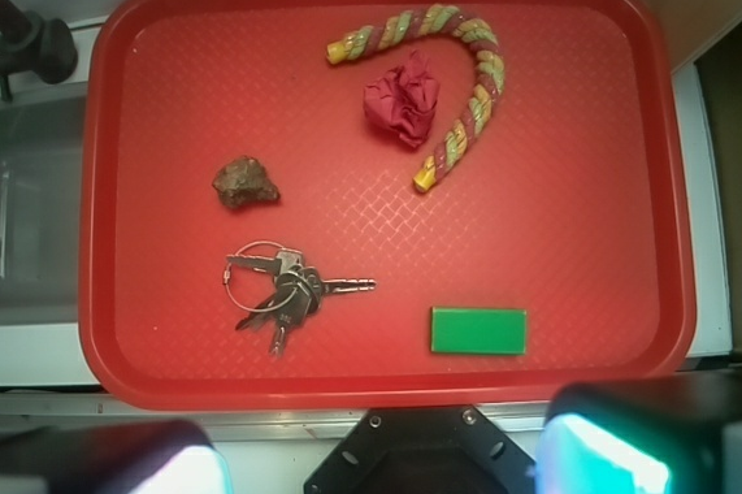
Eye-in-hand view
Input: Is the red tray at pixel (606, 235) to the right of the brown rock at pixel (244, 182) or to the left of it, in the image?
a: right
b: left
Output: a
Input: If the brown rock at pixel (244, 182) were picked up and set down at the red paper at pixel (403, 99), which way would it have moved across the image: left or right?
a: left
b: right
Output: b
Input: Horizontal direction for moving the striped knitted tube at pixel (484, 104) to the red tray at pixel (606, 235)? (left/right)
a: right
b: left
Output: a
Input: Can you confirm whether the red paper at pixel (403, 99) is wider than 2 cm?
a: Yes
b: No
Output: a
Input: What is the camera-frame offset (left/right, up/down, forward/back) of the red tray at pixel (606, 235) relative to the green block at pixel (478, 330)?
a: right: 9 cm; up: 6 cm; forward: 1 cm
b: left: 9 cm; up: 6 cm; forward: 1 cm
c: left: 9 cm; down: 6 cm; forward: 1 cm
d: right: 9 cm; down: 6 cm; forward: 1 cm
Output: a
